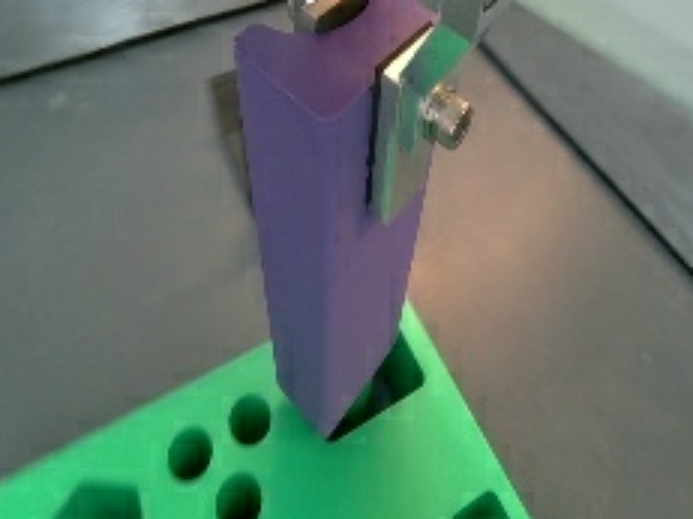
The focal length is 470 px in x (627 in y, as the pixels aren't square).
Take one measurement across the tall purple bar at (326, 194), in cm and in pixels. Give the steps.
Actual size ~ 14.2 cm
Edges: (315, 427), (334, 31)
Apparent size = sqrt((334 - 315)**2 + (427 - 31)**2) = 396 px
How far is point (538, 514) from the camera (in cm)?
26.8
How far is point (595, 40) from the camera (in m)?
0.067
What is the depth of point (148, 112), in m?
0.441
